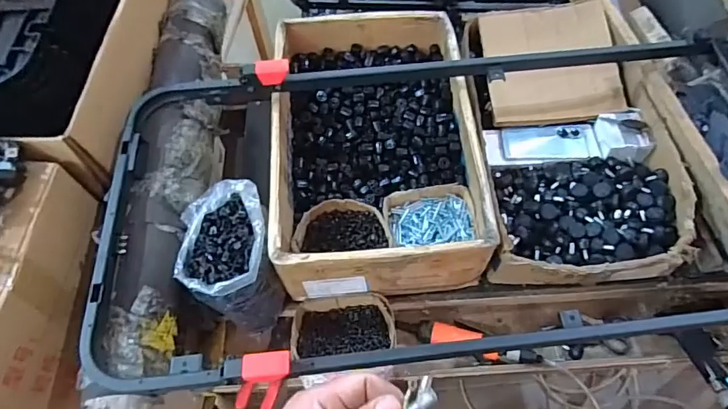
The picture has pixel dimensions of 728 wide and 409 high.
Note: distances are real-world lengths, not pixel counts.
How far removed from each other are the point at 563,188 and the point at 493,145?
0.158 m

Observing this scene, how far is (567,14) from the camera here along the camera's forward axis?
0.984 m

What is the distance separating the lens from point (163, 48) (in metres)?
0.931

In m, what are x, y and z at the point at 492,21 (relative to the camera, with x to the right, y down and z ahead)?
(0.270, -0.382, 0.983)

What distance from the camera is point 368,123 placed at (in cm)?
96.5

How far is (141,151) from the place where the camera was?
782mm

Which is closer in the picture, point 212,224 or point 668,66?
point 212,224

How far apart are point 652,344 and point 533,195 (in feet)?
1.136

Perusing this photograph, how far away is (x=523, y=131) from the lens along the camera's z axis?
3.065ft

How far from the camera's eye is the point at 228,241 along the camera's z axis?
0.755m

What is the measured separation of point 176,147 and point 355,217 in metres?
0.322

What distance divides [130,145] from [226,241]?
215 mm

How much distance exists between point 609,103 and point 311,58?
605 millimetres

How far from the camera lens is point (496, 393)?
4.587 feet

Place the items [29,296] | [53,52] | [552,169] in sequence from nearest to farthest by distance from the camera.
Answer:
[29,296]
[53,52]
[552,169]

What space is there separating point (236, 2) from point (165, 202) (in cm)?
78.5

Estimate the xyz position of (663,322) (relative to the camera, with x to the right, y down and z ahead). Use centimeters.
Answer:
(51.0, 20.1, 80.4)

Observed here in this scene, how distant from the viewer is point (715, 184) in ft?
2.508

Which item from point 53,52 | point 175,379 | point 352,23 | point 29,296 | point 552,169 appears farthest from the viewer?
point 352,23

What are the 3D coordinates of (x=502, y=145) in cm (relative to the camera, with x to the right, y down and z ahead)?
(27.0, -11.4, 92.1)

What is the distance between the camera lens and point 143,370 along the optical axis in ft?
2.185

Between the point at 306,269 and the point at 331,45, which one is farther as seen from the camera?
the point at 331,45

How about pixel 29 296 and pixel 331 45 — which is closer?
pixel 29 296
